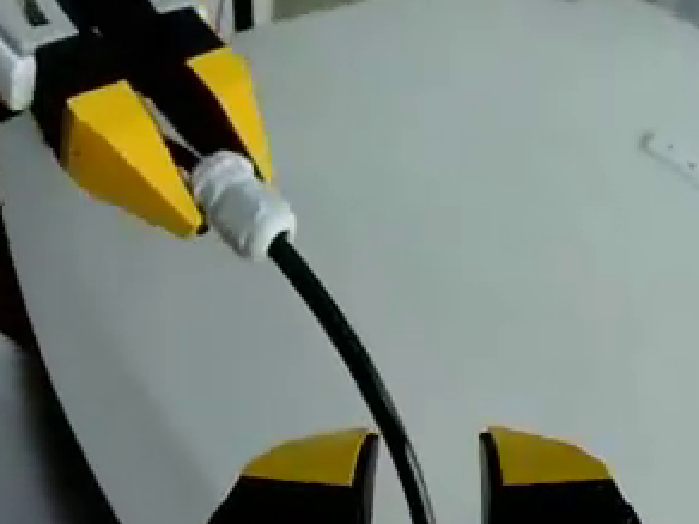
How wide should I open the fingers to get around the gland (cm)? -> Close to 1.8 cm.
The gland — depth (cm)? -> Looks like 12.3 cm.
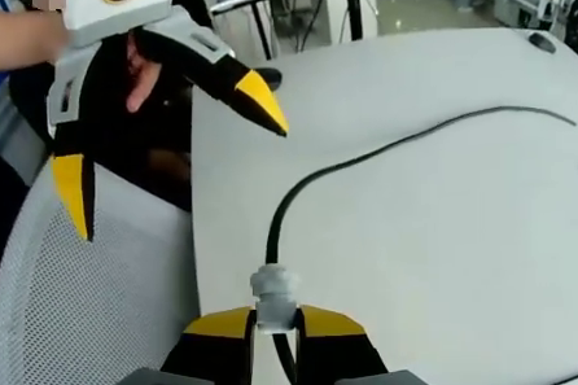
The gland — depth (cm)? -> Looks like 11.2 cm.
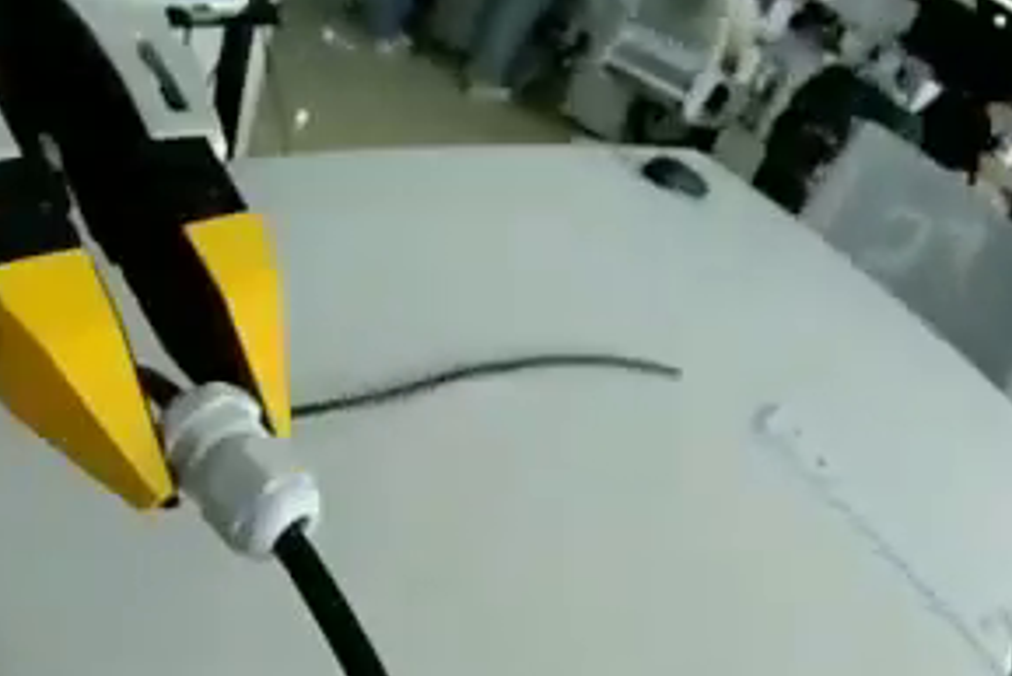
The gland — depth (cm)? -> Looks like 12.2 cm.
